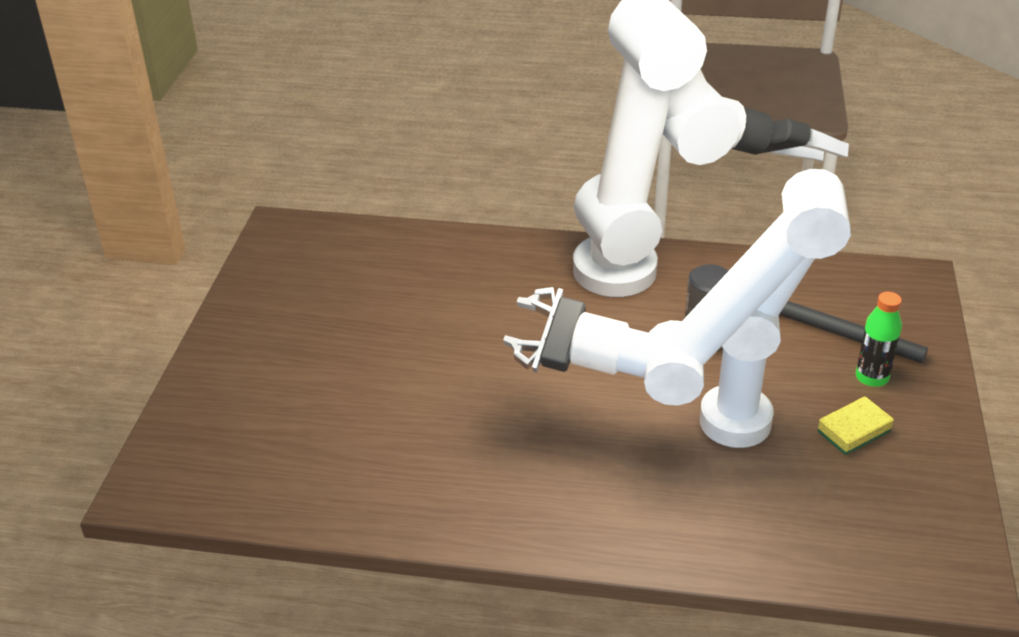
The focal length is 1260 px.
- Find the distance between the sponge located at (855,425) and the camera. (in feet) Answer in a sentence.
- The sponge located at (855,425) has a depth from the camera of 5.6 feet.
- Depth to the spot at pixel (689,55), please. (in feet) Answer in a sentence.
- Looking through the camera, the spot at pixel (689,55) is about 5.7 feet away.
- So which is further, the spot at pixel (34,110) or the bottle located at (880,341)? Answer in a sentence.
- Of the two, the spot at pixel (34,110) and the bottle located at (880,341), the farther is the spot at pixel (34,110).
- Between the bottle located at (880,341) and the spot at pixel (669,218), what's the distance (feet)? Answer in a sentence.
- The straight-line distance between the bottle located at (880,341) and the spot at pixel (669,218) is 5.4 feet.
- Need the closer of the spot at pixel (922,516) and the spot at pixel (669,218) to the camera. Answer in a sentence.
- Between the spot at pixel (922,516) and the spot at pixel (669,218), the one closer to the camera is the spot at pixel (922,516).
